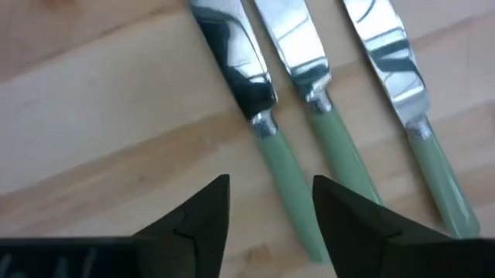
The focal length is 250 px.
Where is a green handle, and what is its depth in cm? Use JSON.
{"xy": [344, 161], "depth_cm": 13.0}
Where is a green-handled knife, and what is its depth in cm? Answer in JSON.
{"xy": [375, 19], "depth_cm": 10.4}
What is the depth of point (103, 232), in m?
0.139
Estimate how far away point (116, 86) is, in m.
0.105
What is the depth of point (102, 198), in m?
0.129
